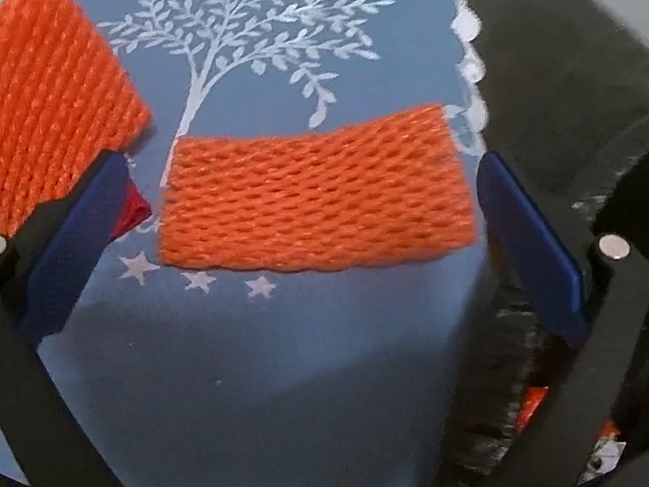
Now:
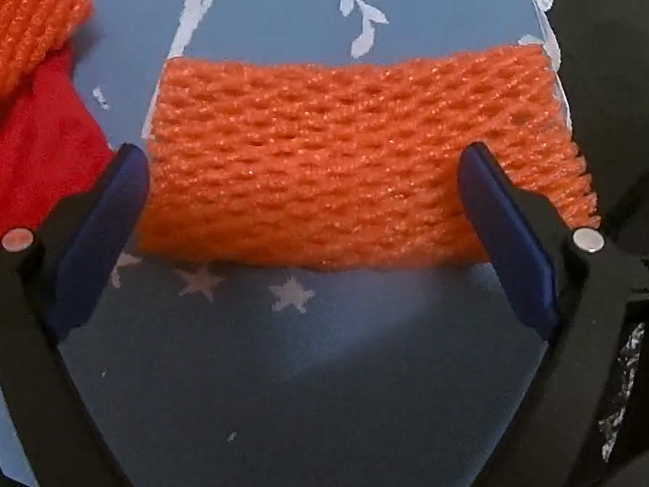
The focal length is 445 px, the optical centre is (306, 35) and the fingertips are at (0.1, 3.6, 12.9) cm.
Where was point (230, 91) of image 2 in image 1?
[220, 156]
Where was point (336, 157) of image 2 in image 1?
[289, 196]
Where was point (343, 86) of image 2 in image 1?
[296, 149]
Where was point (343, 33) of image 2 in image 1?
[303, 112]
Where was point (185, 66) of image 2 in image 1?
[189, 141]
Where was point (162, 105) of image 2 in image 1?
[174, 166]
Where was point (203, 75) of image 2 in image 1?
[201, 146]
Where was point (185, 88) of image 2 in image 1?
[189, 155]
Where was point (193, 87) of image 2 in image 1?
[194, 154]
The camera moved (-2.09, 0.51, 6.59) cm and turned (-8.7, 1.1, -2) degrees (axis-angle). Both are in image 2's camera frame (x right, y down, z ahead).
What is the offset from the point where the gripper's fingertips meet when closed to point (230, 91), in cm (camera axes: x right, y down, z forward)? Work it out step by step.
In image 1: (220, 156)
Lens distortion: too large to triangulate
Depth by eye: about 13.9 cm
Right of the camera = (x - centre x) * depth / focal length = (230 - 306) * 13.9 / 445 = -2.4 cm
Down from the camera = (y - centre y) * depth / focal length = (91 - 35) * 13.9 / 445 = 1.7 cm
Offset = (right, down, depth) - fingertips = (-2.4, 1.7, 13.9) - (0.1, 3.6, 12.9) = (-2.5, -1.9, 1.0) cm
Would the fingertips close on that exact spot? maybe
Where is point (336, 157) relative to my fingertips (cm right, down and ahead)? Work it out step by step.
In image 1: (289, 196)
Lens distortion: small
With the camera's turn undone = (289, 196) rotated by (8.7, -1.1, 2) degrees = (277, 122)
Shift in x = 277 - 336 = -59 px
Pixels from centre = 277 - 306 = -29 px
Depth = (focal length * move right - pixels from centre * move ahead) / shift = (445 * (-2.09) - (-29) * 6.59) / (-59) = (-930.05 - (-191.11)) / (-59) = -738.94 / (-59) = 12.5 cm
Right of the camera = (x - centre x) * depth / focal length = (336 - 306) * 12.5 / 445 = 0.8 cm
Down from the camera = (y - centre y) * depth / focal length = (157 - 35) * 12.5 / 445 = 3.4 cm
Offset = (right, down, depth) - fingertips = (0.8, 3.4, 12.5) - (0.1, 3.6, 12.9) = (0.7, -0.2, -0.4) cm
Would the fingertips close on that exact spot? yes
